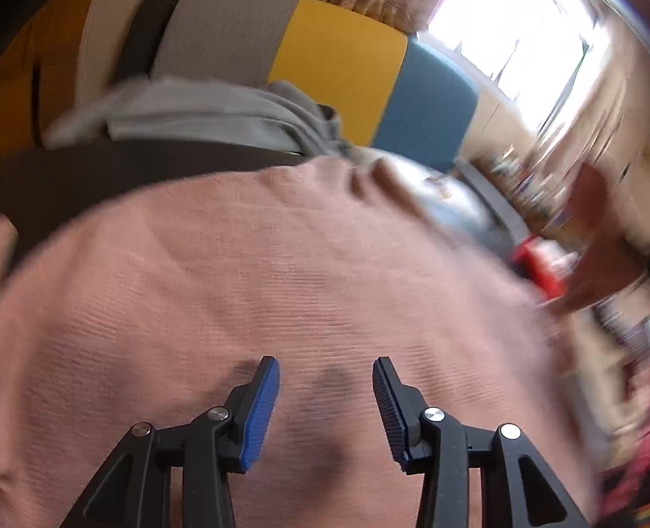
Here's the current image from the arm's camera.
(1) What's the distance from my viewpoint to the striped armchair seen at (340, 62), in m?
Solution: 0.634 metres
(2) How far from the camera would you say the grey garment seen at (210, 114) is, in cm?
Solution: 45.3 centimetres
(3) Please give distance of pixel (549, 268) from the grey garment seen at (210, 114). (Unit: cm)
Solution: 73.0 centimetres
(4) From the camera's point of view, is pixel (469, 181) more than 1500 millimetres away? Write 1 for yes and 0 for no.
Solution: 0
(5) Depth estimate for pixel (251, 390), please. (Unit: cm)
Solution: 8.6 centimetres
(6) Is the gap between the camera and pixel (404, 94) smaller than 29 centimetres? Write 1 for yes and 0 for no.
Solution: 0
